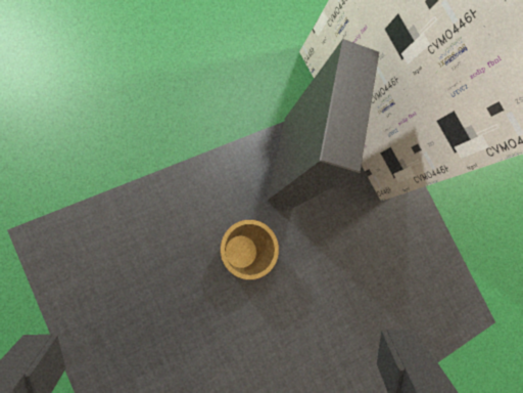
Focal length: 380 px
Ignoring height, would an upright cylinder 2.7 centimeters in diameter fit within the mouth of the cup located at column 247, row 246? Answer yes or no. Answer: Yes
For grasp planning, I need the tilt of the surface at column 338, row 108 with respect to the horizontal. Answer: 0 deg
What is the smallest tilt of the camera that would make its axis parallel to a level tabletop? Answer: 73 deg
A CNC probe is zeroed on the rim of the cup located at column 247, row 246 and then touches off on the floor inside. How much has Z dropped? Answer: 4.1 centimeters
